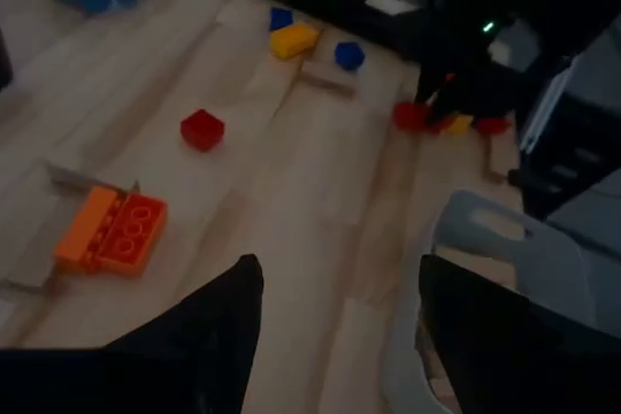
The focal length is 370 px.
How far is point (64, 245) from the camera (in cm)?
26.8
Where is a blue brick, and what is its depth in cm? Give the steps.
Pixel: (347, 52)
Edges: (349, 41), (349, 70)
Span in pixels = 70 − 41 = 29 px
Actual span ≈ 3.9 cm
Depth = focal length × actual span / span in pixels = 370 × 3.9 / 29 = 49.8 cm
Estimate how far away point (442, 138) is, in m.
0.503
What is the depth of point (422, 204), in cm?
42.8
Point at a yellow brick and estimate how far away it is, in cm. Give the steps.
Pixel: (293, 39)
Edges: (287, 27), (300, 52)
Span in pixels = √((300 − 287)² + (52 − 27)²) = 28 px
Actual span ≈ 3.7 cm
Depth = focal length × actual span / span in pixels = 370 × 3.7 / 28 = 48.9 cm
